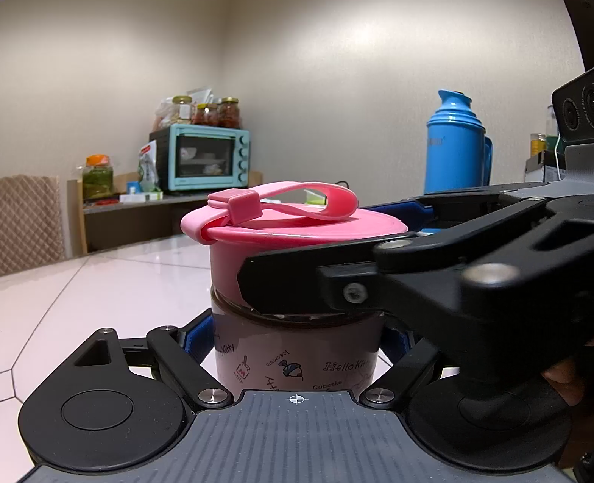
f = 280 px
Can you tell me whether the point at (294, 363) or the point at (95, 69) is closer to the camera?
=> the point at (294, 363)
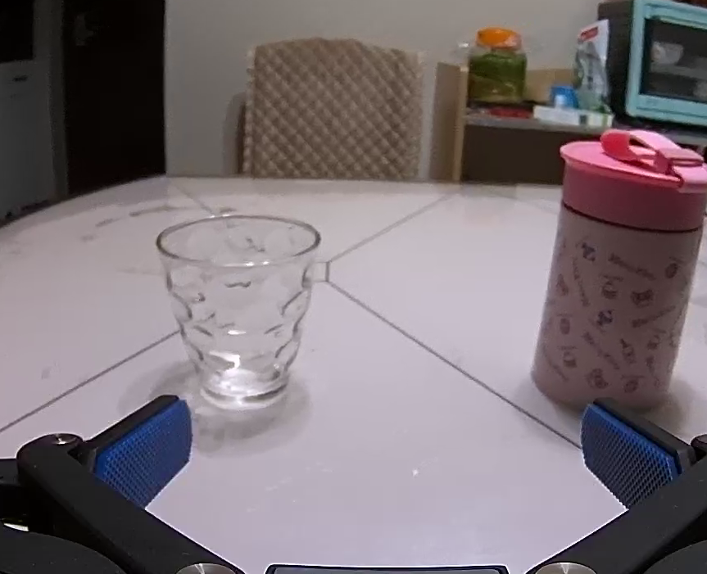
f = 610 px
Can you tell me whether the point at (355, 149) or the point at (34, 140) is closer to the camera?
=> the point at (355, 149)
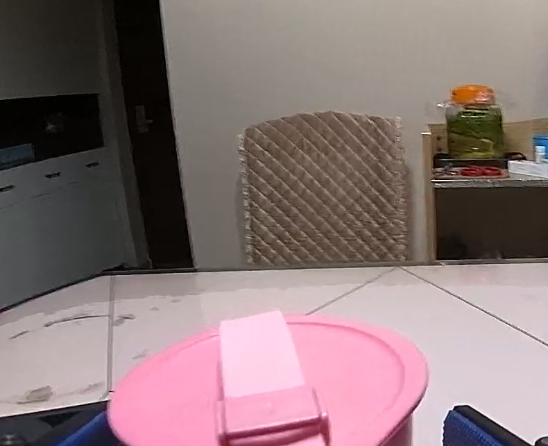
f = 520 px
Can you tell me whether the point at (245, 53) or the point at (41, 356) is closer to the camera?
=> the point at (41, 356)
